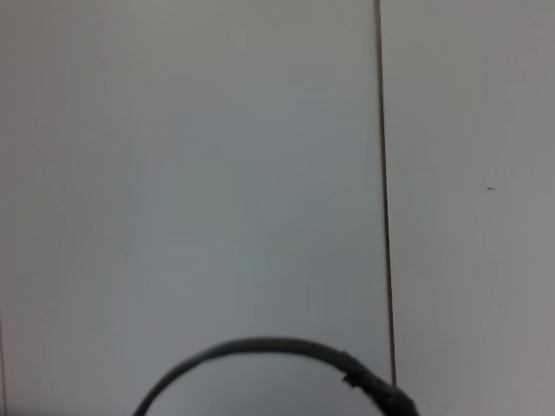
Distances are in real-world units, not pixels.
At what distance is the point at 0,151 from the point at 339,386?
0.40 m

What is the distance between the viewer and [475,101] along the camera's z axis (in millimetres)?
394

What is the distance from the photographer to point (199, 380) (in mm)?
476

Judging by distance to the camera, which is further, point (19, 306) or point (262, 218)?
point (19, 306)

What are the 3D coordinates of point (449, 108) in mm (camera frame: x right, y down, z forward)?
(126, -76, 400)

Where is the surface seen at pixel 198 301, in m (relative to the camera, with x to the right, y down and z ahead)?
(-0.076, 0.083, 0.472)

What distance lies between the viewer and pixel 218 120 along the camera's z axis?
0.46 meters

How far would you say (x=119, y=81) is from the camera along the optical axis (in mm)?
481

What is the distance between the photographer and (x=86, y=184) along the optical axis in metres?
0.50

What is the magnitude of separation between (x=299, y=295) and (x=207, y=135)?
160mm

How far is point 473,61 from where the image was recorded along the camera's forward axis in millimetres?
394

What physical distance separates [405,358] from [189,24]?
13.11 inches

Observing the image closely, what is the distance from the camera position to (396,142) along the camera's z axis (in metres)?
0.41

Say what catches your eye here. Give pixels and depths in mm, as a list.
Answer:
- handle (261, 347): 456 mm

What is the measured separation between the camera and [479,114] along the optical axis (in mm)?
394

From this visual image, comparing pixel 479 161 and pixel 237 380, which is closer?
pixel 479 161

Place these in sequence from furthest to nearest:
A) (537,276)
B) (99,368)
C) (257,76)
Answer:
(99,368)
(257,76)
(537,276)

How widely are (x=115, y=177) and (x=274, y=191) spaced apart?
0.15 meters
